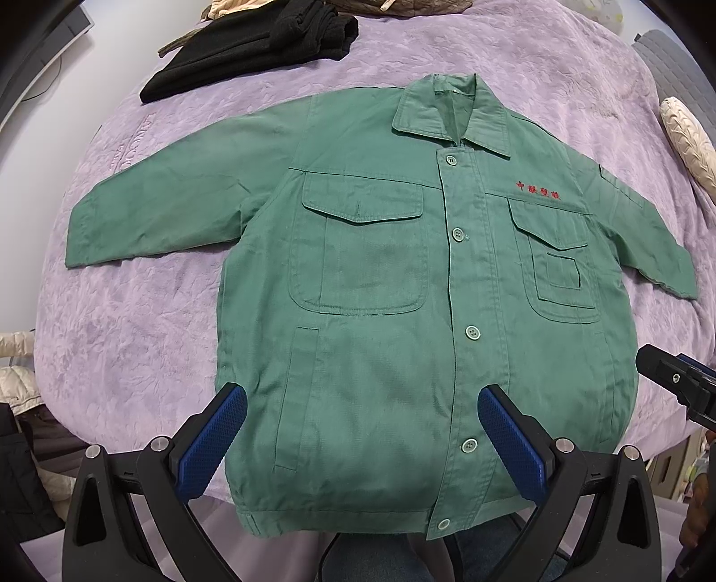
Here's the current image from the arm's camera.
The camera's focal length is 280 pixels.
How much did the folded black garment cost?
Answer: Can't tell from the photo.
Between pixel x=530, y=167 and the purple bedspread at x=148, y=323, how far is it? Answer in centimeters. Roughly is fine.
Answer: 54 centimetres.
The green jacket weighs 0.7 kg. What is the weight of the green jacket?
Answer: The green jacket weighs 0.7 kg.
Pixel x=552, y=132 or the green work jacket at x=384, y=278, which one's closer?
Answer: The green work jacket at x=384, y=278.
I want to know how far pixel x=247, y=231 is from the green work jacket at x=384, y=278. Answer in centimeters. Roughly is fine.
Answer: 15 centimetres.
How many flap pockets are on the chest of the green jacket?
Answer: There are two flap pockets on the chest.
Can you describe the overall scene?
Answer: A green jacket with a collar and red lettering on its chest is spread out on a pale purple, textured cover. A folded black garment lies behind it, and black gripper fingers with blue pads reach in from the bottom of the view.
is the camera less than 10 centimetres away from the purple bedspread at x=148, y=323
Return a boolean.
Answer: False
